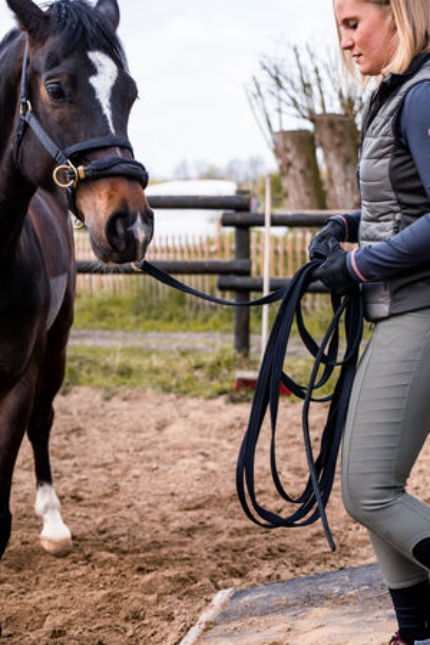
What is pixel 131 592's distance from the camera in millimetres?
3580

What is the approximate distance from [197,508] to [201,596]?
46.2 inches

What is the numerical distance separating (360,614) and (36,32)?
216 cm

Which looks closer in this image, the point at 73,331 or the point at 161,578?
the point at 161,578

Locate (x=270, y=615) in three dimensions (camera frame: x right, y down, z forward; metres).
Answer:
(0.20, 1.07, 3.13)

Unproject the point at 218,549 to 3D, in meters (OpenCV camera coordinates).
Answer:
(0.02, 1.08, 4.10)

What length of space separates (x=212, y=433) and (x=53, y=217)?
254 centimetres

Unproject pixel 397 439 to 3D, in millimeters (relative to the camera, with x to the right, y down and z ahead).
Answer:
(436, 278, 2071)

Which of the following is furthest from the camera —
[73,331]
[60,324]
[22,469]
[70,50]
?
[73,331]

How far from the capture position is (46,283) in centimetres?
325

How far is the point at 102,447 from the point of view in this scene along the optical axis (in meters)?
5.81

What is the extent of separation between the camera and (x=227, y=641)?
2.97 meters

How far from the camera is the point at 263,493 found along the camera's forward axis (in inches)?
192

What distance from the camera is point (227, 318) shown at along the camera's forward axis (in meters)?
11.9

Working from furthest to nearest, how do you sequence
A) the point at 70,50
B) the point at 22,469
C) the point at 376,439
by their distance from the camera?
the point at 22,469 → the point at 70,50 → the point at 376,439

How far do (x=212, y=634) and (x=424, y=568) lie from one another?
3.77ft

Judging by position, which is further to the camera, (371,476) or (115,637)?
(115,637)

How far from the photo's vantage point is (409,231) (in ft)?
6.49

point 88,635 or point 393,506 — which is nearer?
point 393,506

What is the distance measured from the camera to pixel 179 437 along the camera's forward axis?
6022mm

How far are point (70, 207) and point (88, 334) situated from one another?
8.70 meters

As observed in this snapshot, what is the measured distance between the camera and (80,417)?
21.4 ft

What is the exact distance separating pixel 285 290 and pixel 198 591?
172cm
